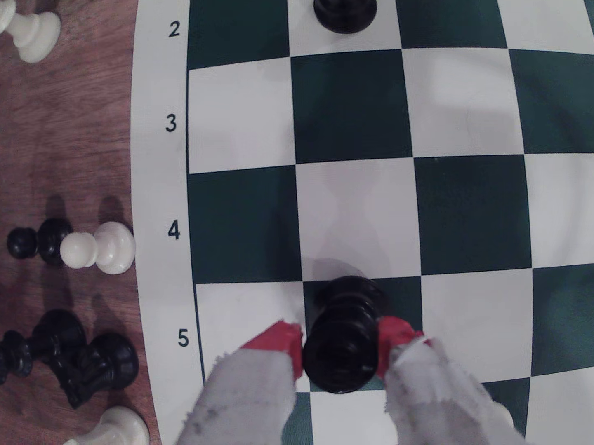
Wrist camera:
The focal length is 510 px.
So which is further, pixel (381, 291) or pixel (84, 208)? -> Pixel (84, 208)
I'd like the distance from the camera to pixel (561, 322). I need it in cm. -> 14.6 centimeters
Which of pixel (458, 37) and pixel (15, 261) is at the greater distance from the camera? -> Pixel (15, 261)
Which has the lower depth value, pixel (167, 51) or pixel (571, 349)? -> Pixel (571, 349)
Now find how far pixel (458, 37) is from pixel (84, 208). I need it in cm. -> 14.7 centimeters
